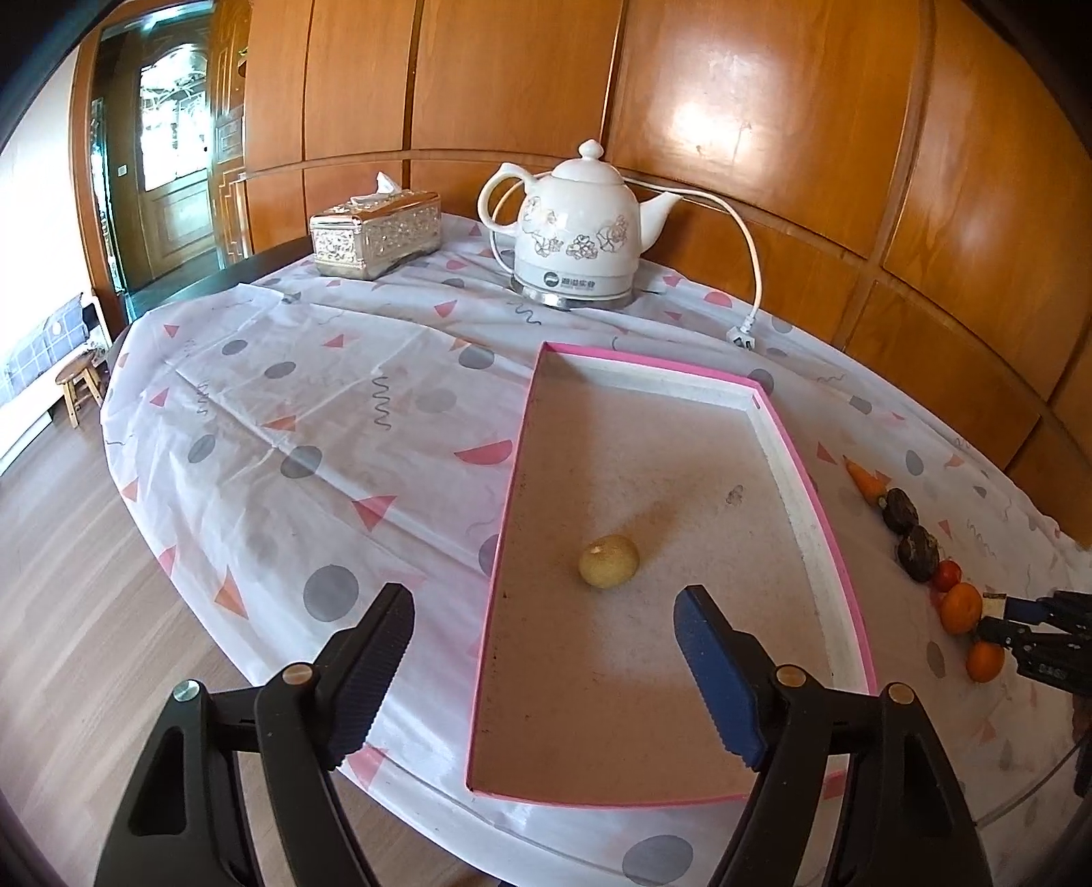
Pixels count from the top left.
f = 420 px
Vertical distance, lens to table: 7.3 inches
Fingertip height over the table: 2.7 inches
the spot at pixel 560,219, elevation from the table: 3.9 inches
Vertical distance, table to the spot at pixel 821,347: 0.7 inches
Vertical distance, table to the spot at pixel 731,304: 0.9 inches
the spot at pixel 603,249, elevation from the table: 2.8 inches
